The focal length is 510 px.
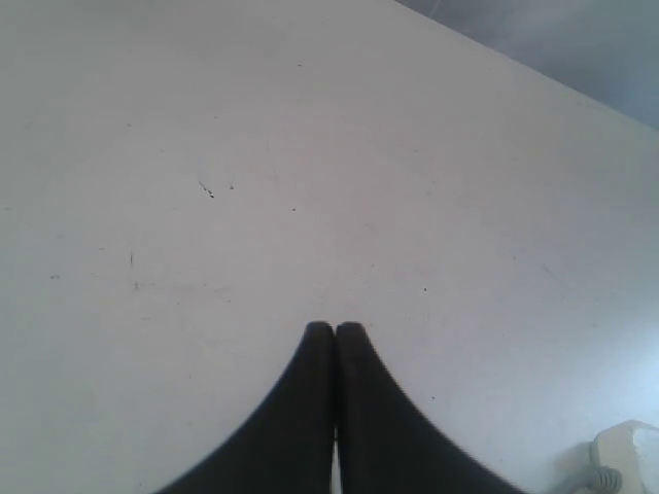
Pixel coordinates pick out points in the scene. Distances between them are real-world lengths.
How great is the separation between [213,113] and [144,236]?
0.401 ft

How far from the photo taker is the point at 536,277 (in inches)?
14.85

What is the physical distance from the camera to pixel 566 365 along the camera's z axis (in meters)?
0.326

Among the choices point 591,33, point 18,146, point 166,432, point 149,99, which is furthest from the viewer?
point 591,33

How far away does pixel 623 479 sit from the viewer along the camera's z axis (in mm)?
261

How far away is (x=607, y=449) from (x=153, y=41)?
0.393 meters

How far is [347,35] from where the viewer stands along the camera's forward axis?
1.709 feet

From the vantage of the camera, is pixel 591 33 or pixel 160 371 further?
pixel 591 33

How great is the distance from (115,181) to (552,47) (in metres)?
0.619

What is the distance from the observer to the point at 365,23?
55.9 centimetres

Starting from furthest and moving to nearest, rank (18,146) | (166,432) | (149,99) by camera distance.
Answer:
(149,99) > (18,146) > (166,432)

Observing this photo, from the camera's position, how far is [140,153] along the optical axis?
0.977 ft

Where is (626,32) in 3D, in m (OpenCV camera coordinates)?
(0.381, -0.245, 0.653)

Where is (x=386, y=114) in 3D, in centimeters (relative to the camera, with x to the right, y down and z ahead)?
(5.2, -9.7, 44.8)

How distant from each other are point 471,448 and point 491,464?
12mm

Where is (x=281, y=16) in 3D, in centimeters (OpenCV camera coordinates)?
(-4.5, -19.9, 48.9)

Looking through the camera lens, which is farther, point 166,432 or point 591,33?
point 591,33

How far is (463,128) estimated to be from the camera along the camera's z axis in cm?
49.0

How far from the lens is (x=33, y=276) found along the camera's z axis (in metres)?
0.225

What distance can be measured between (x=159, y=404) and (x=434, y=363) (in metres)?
0.147

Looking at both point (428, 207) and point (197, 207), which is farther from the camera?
point (428, 207)

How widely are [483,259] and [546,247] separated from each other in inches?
3.07

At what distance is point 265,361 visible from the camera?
0.243 m
